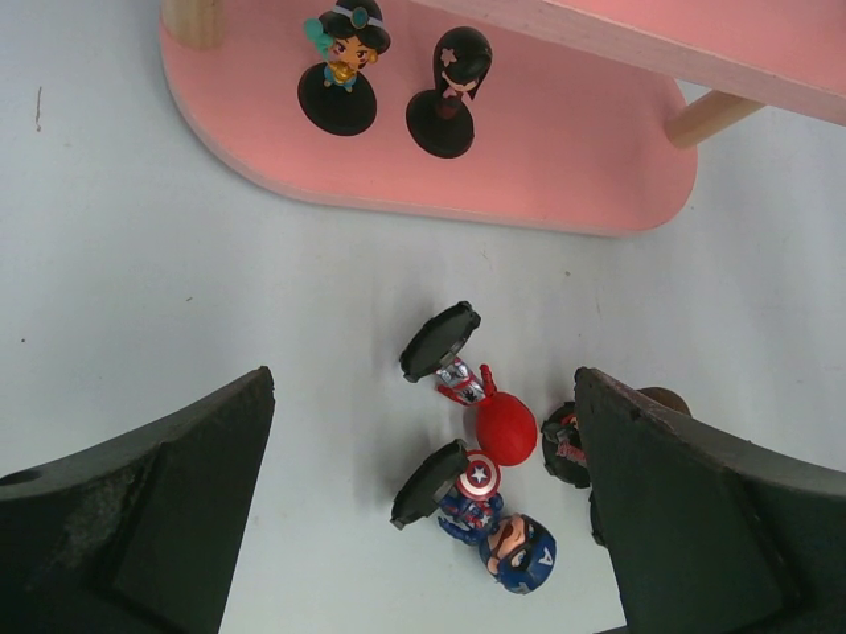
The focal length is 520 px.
the dark-haired figurine at [439, 119] left/right of gripper: right
the red-headed toy at [506, 429] left/right of gripper: right
the dark-haired figurine at [439, 119] approach-axis distance ahead of gripper: 22.2cm
depth of the red-headed toy at [506, 429]: 30.4cm
